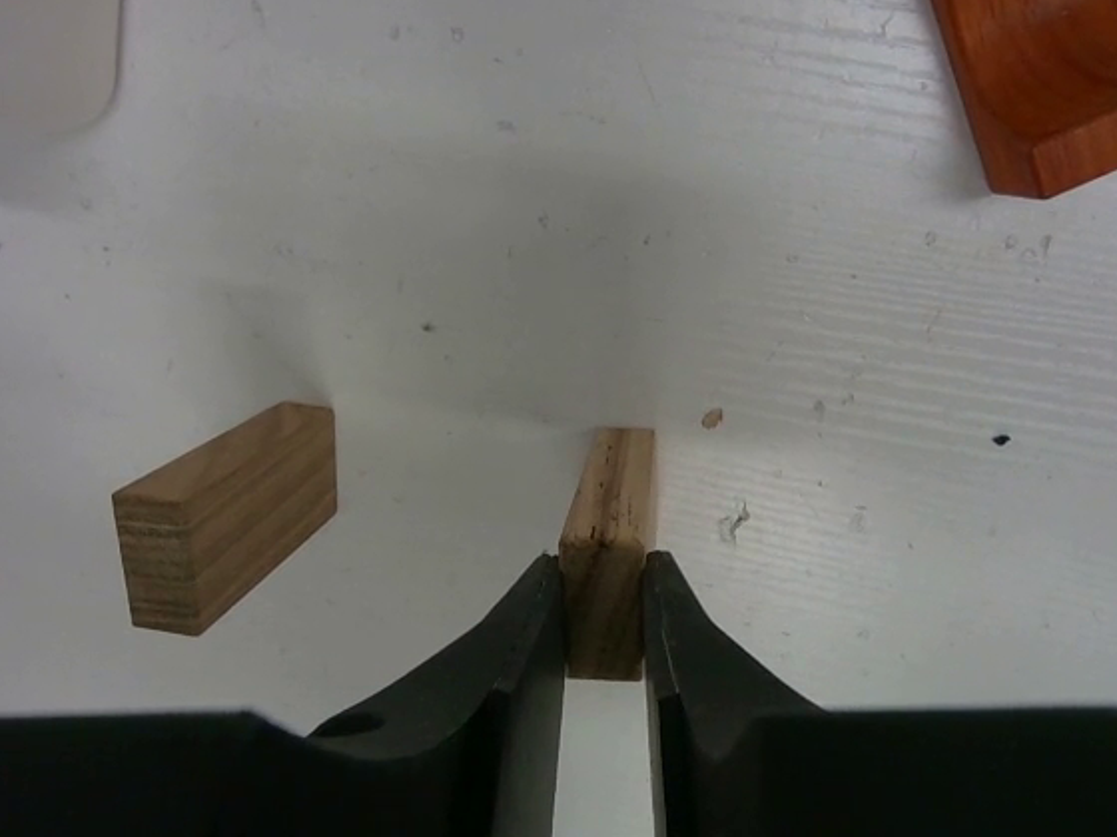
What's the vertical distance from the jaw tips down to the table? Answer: About 4.8 cm
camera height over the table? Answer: About 17.8 cm
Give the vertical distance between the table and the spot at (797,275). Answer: About 0.0 cm
